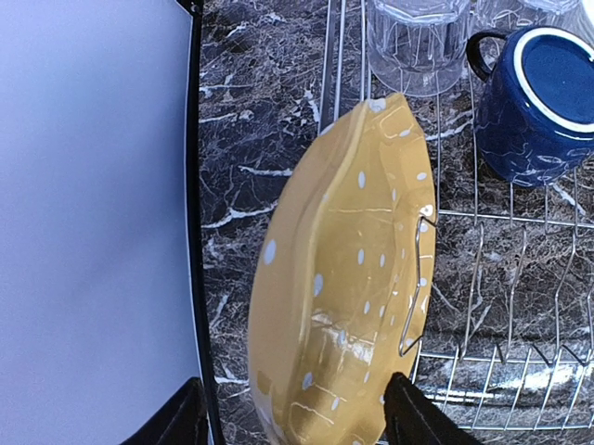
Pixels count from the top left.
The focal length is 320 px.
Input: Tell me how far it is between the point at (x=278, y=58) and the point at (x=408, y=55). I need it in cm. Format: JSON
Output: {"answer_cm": 16.5}
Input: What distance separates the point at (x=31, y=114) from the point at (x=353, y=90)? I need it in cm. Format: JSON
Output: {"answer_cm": 28.7}
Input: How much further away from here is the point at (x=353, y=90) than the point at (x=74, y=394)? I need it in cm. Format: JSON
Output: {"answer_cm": 7.8}
